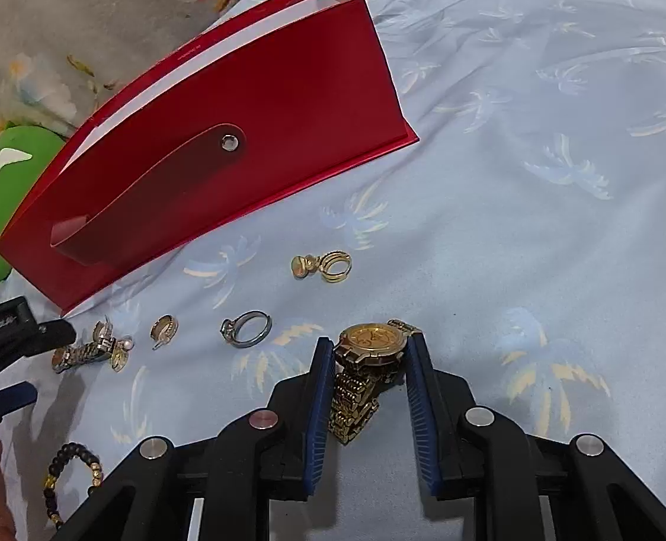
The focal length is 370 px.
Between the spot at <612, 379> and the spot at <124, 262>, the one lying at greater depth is the spot at <124, 262>.
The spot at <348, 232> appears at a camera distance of 173 mm.
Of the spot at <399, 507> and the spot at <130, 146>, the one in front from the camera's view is the spot at <399, 507>.
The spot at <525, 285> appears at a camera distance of 120 mm.
